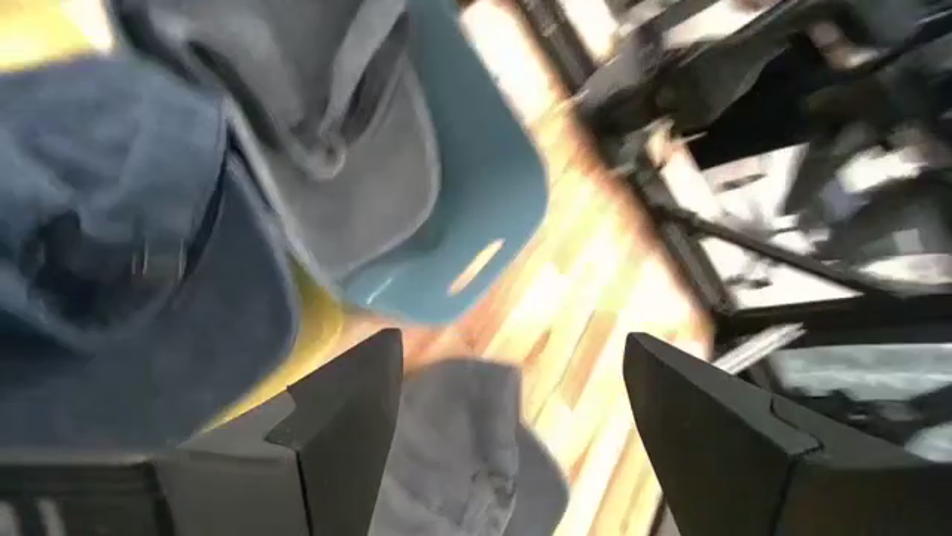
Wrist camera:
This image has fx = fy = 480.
Measured along the approach axis, the fingertips are short of the blue cap seen at (134, 255) by 121 mm.
For alignment with the blue cap seen at (134, 255), the direction of travel is left.
